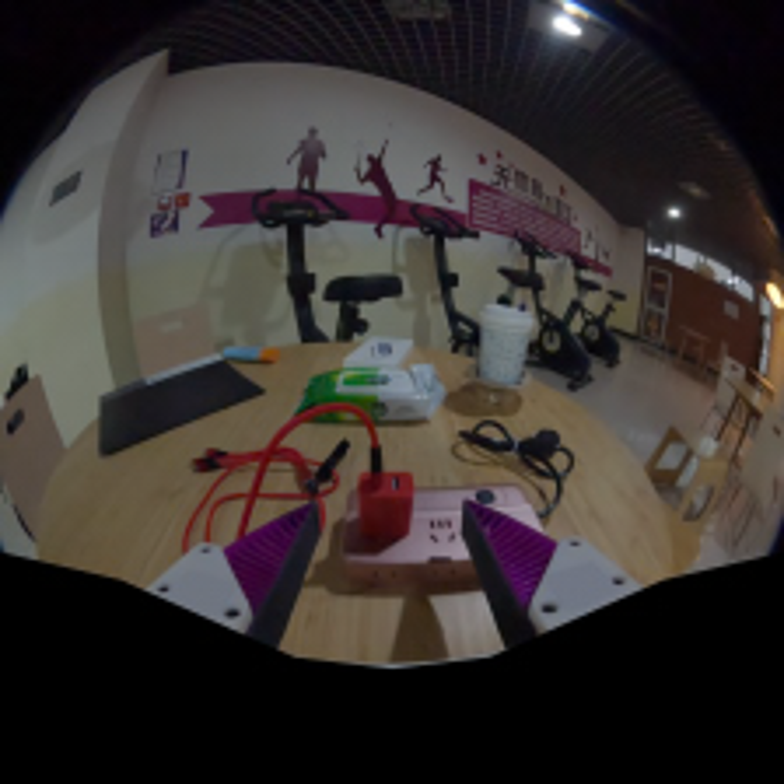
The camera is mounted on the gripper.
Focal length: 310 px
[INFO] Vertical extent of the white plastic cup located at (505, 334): 14.6 cm
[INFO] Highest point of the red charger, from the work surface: 8.0 cm
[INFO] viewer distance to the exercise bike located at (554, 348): 273.3 cm
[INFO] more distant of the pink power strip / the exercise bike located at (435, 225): the exercise bike
